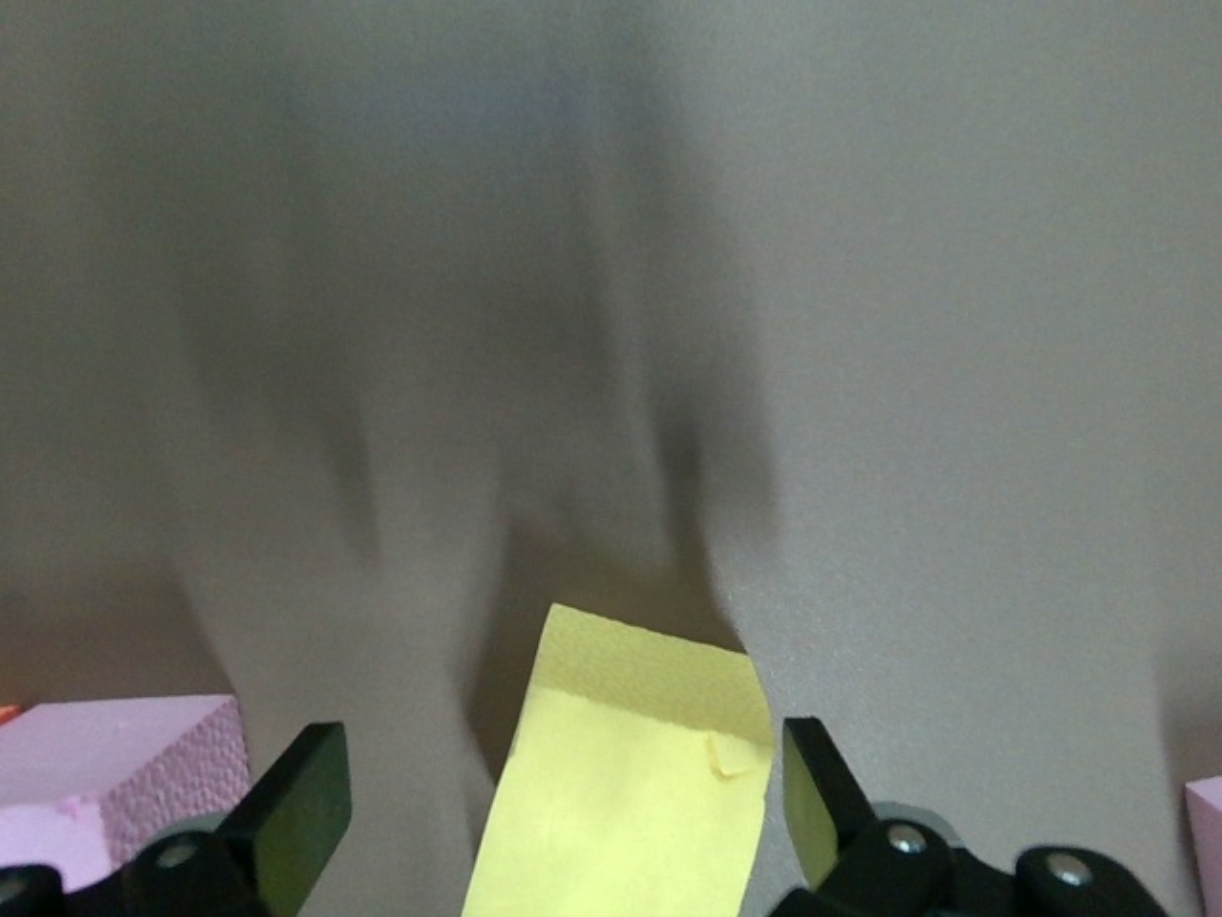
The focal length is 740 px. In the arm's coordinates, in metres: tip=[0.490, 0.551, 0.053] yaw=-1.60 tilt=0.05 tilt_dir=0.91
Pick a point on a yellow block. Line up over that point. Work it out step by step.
Yellow block: pixel (631, 793)
Going straight down, the gripper lands at: (566, 730)
Gap right in the image ~ 0.013 m
Gap up in the image ~ -0.013 m
Image right, in the arm's axes = (cos(yaw), sin(yaw)) = (cos(-1.60), sin(-1.60)) = (-0.029, -1.000)
Image up, in the arm's axes = (-sin(yaw), cos(yaw)) = (1.000, -0.029)
Move = gap right * image right + gap up * image up = 0.013 * (-0.029, -1.000) + (-0.013) * (1.000, -0.029) = (-0.013, -0.013) m
Target = tip + move = (0.490, 0.551) + (-0.013, -0.013) = (0.477, 0.538) m
Length of the move = sqrt((-0.013)**2 + (-0.013)**2) = 0.018 m
Lined up already (within 0.02 m)? 0.018 < 0.02, so yes
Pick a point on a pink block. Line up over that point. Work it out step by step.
Pink block: pixel (100, 772)
Going straight down, the gripper lands at: (566, 730)
Gap right in the image ~ -0.119 m
Gap up in the image ~ -0.017 m
Image right, in the arm's axes = (cos(yaw), sin(yaw)) = (cos(-1.60), sin(-1.60)) = (-0.029, -1.000)
Image up, in the arm's axes = (-sin(yaw), cos(yaw)) = (1.000, -0.029)
Move = gap right * image right + gap up * image up = -0.119 * (-0.029, -1.000) + (-0.017) * (1.000, -0.029) = (-0.014, 0.119) m
Target = tip + move = (0.490, 0.551) + (-0.014, 0.119) = (0.476, 0.670) m
Length of the move = sqrt((-0.014)**2 + 0.119**2) = 0.120 m
Lined up already (within 0.02 m)? 0.120 >= 0.02, so no
